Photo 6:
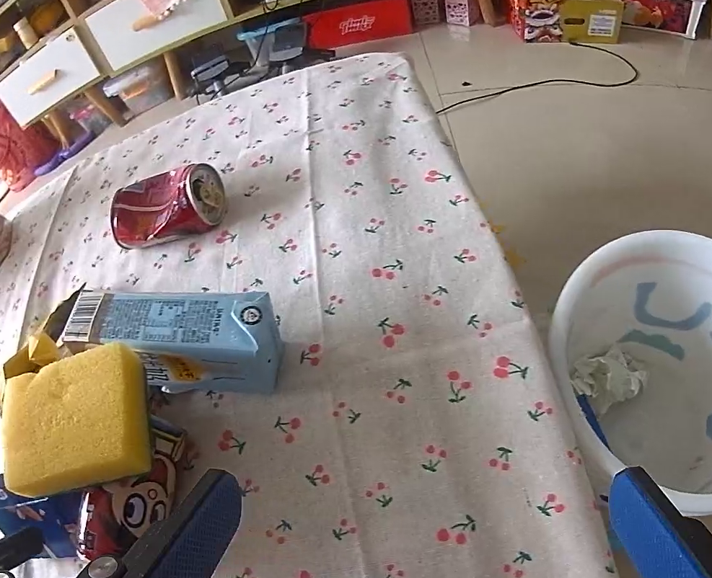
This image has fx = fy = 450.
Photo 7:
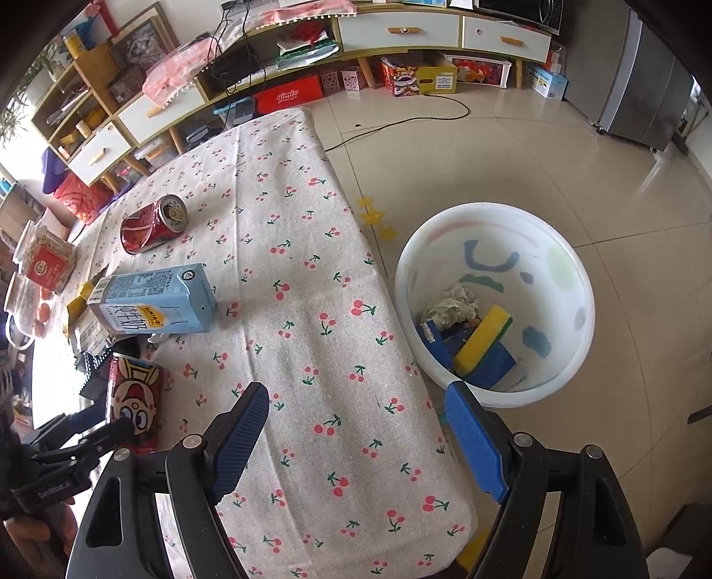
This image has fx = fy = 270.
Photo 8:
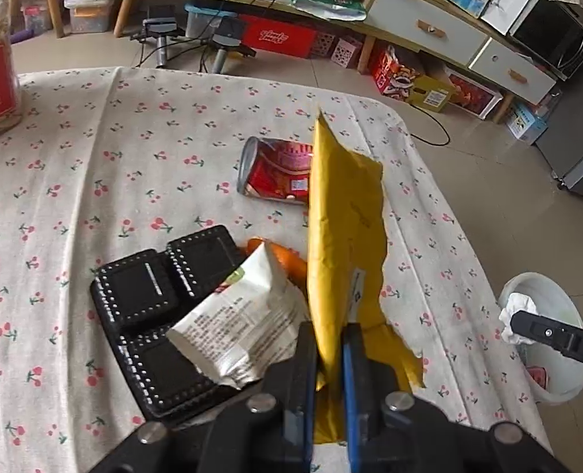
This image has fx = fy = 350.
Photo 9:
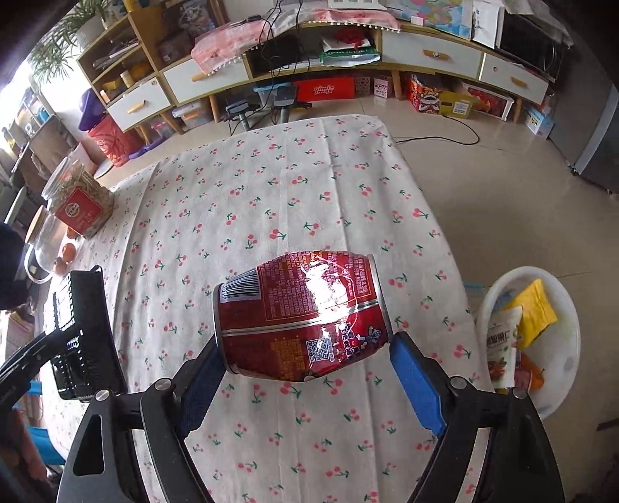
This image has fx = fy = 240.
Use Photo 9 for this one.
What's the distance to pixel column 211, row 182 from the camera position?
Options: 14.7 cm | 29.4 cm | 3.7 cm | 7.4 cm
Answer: 29.4 cm
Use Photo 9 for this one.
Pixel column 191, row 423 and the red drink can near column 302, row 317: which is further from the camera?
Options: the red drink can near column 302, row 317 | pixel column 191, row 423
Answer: the red drink can near column 302, row 317
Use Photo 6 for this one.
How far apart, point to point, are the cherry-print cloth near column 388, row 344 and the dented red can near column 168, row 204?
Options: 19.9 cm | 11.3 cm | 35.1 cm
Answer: 19.9 cm
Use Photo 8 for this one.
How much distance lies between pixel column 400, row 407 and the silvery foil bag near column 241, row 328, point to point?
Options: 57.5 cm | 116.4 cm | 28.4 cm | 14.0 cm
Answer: 14.0 cm
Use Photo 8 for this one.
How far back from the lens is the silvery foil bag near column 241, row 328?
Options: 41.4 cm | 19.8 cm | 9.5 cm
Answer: 19.8 cm
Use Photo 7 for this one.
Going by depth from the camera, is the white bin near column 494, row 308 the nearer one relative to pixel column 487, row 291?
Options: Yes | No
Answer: Yes
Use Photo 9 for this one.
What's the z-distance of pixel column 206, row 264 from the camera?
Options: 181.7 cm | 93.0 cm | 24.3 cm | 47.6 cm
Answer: 24.3 cm
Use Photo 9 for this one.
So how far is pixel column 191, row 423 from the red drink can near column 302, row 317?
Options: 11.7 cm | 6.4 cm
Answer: 6.4 cm
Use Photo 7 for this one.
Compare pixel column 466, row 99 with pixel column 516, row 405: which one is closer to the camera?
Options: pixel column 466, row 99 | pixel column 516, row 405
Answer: pixel column 516, row 405
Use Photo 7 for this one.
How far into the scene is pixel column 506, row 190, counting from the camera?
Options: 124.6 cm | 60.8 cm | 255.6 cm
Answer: 60.8 cm
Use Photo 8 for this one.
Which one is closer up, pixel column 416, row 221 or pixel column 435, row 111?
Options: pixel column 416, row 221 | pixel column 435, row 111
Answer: pixel column 416, row 221
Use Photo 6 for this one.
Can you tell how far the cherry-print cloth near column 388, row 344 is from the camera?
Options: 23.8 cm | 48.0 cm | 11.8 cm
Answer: 23.8 cm
